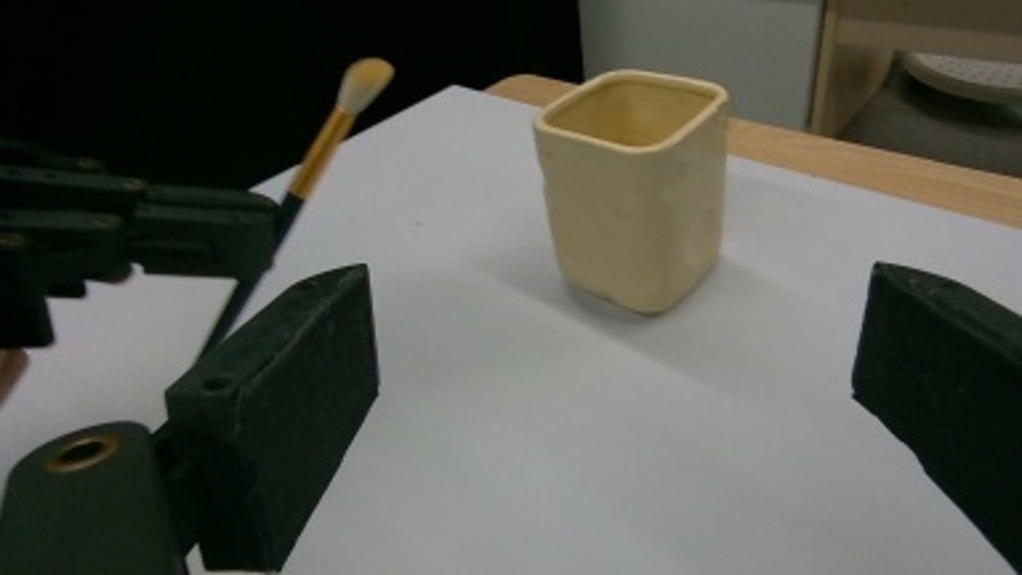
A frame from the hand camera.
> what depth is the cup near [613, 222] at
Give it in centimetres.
~29 centimetres
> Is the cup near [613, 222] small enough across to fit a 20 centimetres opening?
yes
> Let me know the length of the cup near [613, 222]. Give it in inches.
~5 inches
